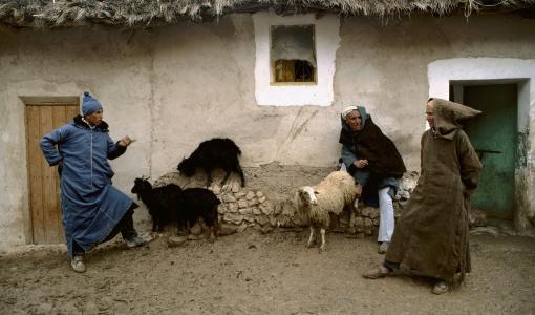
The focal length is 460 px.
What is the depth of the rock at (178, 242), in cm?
582.8
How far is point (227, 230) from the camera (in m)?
6.05
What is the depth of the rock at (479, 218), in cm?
644.9
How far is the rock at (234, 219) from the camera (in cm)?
610.5
